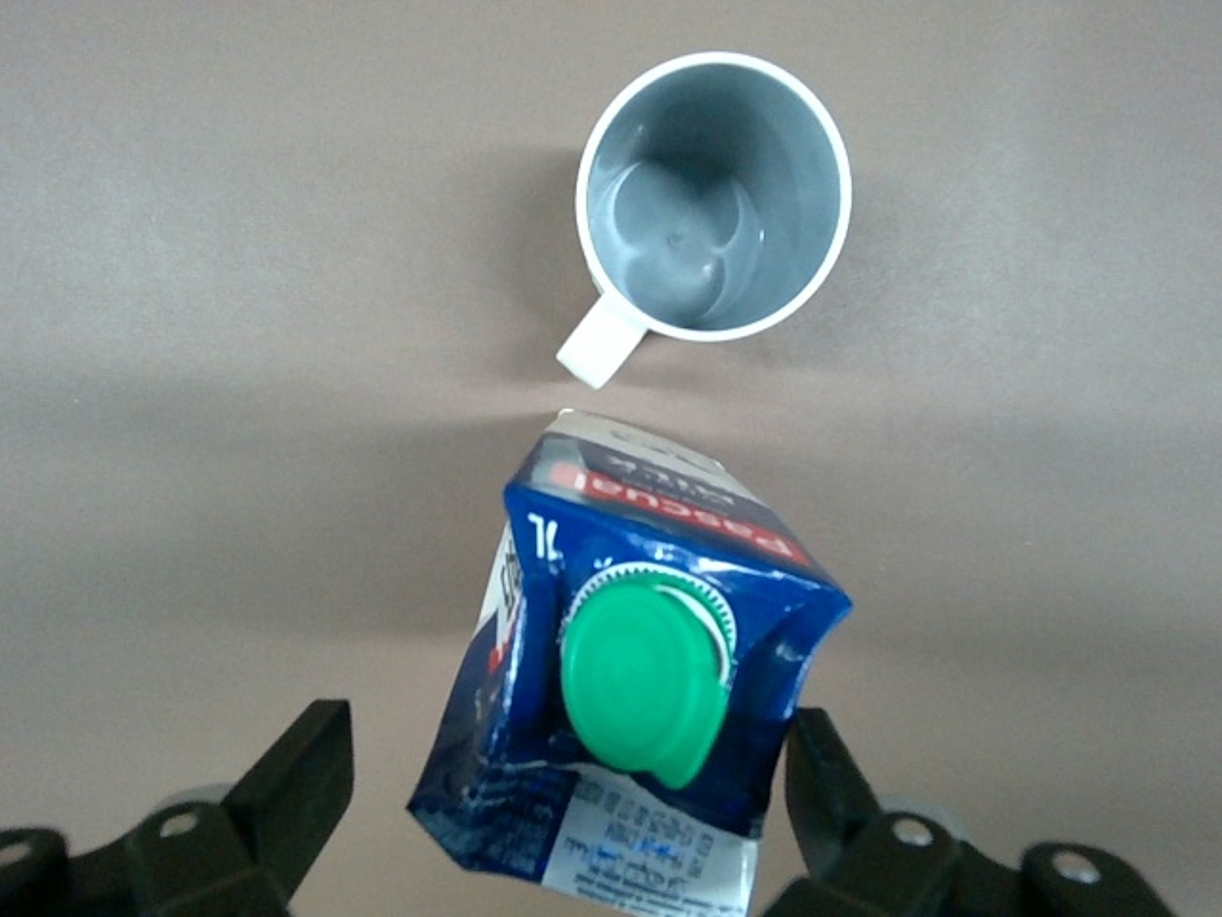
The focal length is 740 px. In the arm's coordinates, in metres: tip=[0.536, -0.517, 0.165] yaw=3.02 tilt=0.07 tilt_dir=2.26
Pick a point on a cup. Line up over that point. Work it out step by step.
Cup: at (715, 186)
Spot straight below the gripper: (570, 746)
Offset right in the image ≈ 0.063 m
Offset up in the image ≈ 0.156 m
Image right, in the arm's axes = (cos(yaw), sin(yaw)) = (cos(3.02), sin(3.02)) = (-0.993, 0.121)
Image up, in the arm's axes = (-sin(yaw), cos(yaw)) = (-0.121, -0.993)
Move = offset right × image right + offset up × image up = 0.063 × (-0.993, 0.121) + 0.156 × (-0.121, -0.993) = (-0.081, -0.147) m
New position = tip + move = (0.536, -0.517) + (-0.081, -0.147) = (0.455, -0.664) m
Distance to move = √((-0.081)² + (-0.147)²) = 0.168 m
Lined up before moving (within 0.02 m)? 0.168 ≥ 0.02, so no
